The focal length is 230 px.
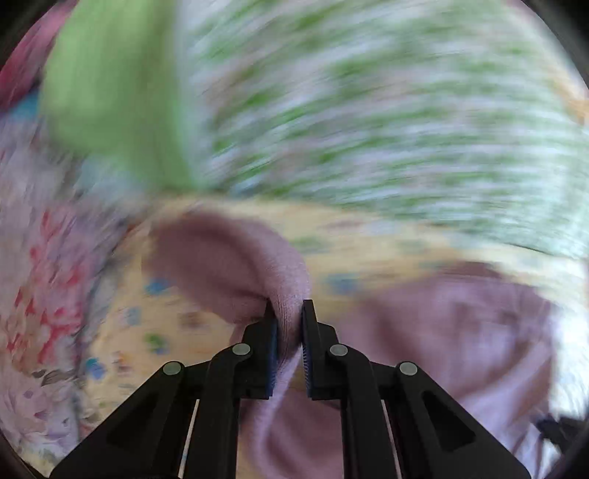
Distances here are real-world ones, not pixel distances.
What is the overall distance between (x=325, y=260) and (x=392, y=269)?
0.08m

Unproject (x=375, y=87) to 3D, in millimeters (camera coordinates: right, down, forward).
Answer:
(61, -117, 127)

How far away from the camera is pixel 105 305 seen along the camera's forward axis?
0.19 meters

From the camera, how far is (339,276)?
0.23 meters

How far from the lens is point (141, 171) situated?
0.20 meters

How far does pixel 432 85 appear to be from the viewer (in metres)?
0.11

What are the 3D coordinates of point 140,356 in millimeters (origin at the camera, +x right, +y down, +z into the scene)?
(-153, 108, 175)

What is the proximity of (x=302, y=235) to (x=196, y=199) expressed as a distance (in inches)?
5.02

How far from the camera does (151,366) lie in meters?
0.17

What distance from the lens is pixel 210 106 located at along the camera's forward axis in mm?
145

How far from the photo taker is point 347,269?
23.0cm

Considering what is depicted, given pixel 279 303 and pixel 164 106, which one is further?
pixel 164 106

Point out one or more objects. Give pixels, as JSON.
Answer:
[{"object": "lilac sweater", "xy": [228, 265]}]

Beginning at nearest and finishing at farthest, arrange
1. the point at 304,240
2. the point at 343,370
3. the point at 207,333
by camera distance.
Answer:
1. the point at 343,370
2. the point at 207,333
3. the point at 304,240

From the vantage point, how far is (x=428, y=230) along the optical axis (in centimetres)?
25.4

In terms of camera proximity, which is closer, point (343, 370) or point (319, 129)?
point (343, 370)

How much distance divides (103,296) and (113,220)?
0.338 feet

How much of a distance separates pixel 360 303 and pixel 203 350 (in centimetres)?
15.8
